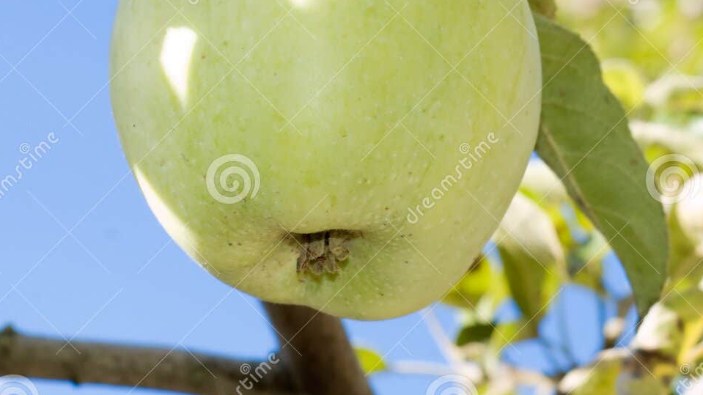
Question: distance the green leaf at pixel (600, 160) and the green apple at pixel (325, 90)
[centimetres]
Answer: 8.1 centimetres.

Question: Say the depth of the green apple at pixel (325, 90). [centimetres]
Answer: 28.3 centimetres.

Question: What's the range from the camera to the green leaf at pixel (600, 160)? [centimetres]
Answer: 34.3 centimetres.

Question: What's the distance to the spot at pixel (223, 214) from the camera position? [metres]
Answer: 0.298 metres.

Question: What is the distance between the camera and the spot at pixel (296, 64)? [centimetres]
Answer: 28.4 centimetres.

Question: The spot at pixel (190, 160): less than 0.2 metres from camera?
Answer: No.

